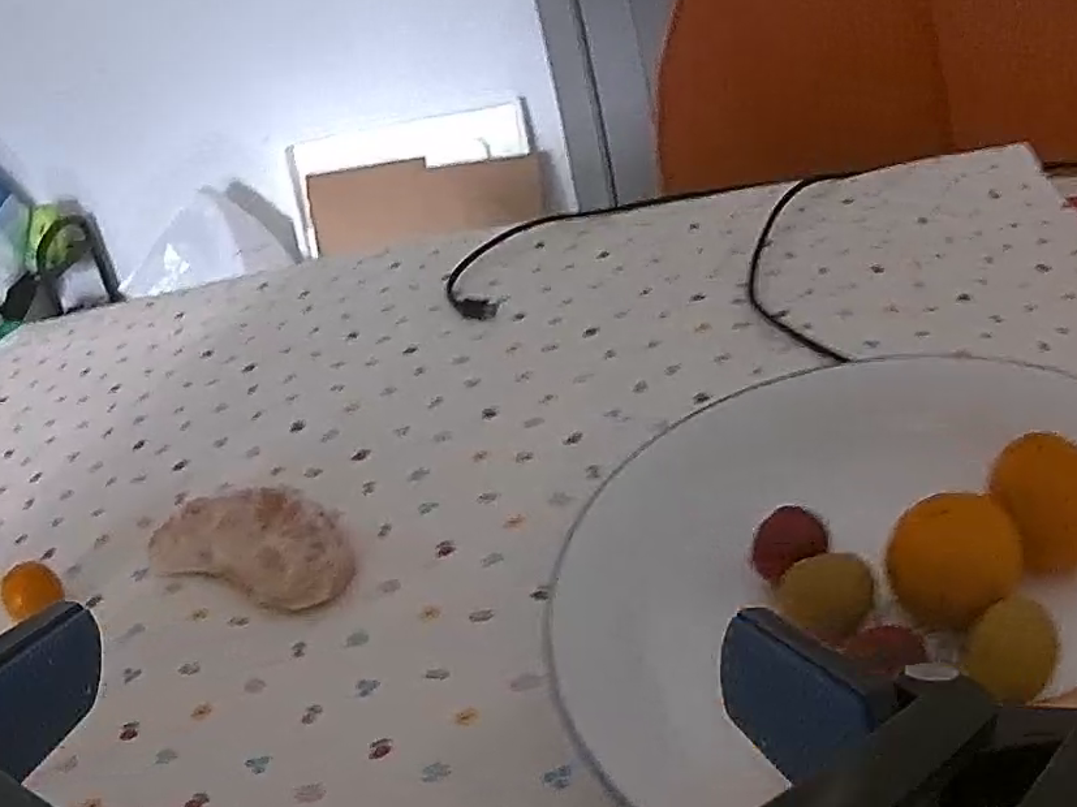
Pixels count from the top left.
- Suppose the image is mirrored so that its top and bottom trade places. Is the pomelo then on the left or right side?
- Left
- Is the strip of image to the left of the pomelo narrower than the strip to its right?
- Yes
